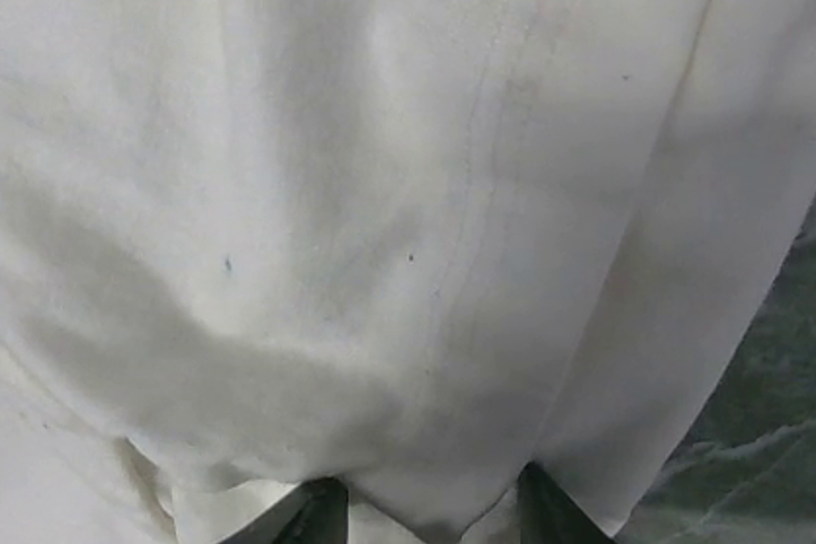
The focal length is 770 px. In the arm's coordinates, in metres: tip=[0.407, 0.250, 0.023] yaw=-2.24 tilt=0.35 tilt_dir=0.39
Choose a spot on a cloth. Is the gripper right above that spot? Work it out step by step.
Cloth: at (400, 208)
Where the gripper would land: (430, 484)
Error right in the picture ≈ -0.003 m
Error up in the picture ≈ 0.059 m
Picture right, in the arm's axes = (cos(yaw), sin(yaw)) = (cos(-2.24), sin(-2.24)) = (-0.620, -0.784)
Picture up, in the arm's axes = (-sin(yaw), cos(yaw)) = (0.784, -0.620)
Move = error right × picture right + error up × picture up = -0.003 × (-0.620, -0.784) + 0.059 × (0.784, -0.620) = (0.048, -0.034) m
Goal = tip + move = (0.407, 0.250) + (0.048, -0.034) = (0.455, 0.216) m
Distance to move = √(0.048² + (-0.034)²) = 0.059 m
Lined up (within 0.02 m)? 0.059 ≥ 0.02, so no
